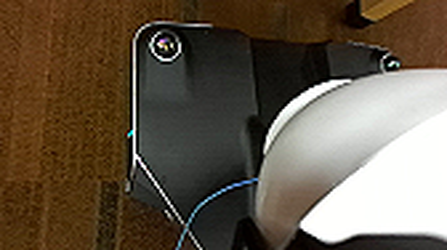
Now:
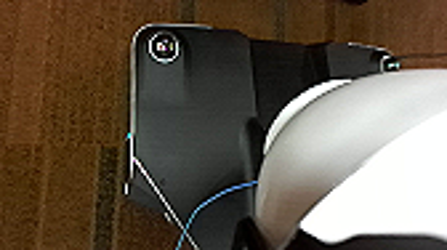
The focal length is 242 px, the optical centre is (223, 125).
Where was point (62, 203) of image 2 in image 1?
[62, 240]
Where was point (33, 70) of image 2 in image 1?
[33, 106]
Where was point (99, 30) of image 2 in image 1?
[100, 63]
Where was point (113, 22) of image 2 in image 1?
[113, 55]
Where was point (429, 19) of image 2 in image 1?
[429, 40]
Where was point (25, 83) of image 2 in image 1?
[25, 120]
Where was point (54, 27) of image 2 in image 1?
[54, 62]
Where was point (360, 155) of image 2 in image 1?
on the gripper
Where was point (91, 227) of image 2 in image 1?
out of view
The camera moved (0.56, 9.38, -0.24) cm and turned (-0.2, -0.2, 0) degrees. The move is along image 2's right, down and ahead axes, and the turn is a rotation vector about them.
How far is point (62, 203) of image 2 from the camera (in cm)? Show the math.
In image 1: (62, 240)
Lens distortion: small
With the camera's turn undone = (62, 240) rotated by (0.2, 0.2, 0) degrees = (63, 239)
Disparity in y = 239 - 203 = 36 px
Pixels from centre = 239 - 125 = 114 px
Depth = (focal length * move down - pixels from centre * move ahead) / disparity = (242 * 9.38 - 114 * (-0.24)) / 36 = (2269.96 - (-27.36)) / 36 = 2297.32 / 36 = 63.8 cm
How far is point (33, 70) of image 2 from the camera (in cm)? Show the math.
In image 1: (33, 106)
Lens distortion: small
With the camera's turn undone = (33, 106) rotated by (0.2, 0.2, 0) degrees = (34, 105)
Disparity in y = 105 - 70 = 35 px
Pixels from centre = 105 - 125 = -20 px
Depth = (focal length * move down - pixels from centre * move ahead) / disparity = (242 * 9.38 - (-20) * (-0.24)) / 35 = (2269.96 - 4.8) / 35 = 2265.16 / 35 = 64.7 cm
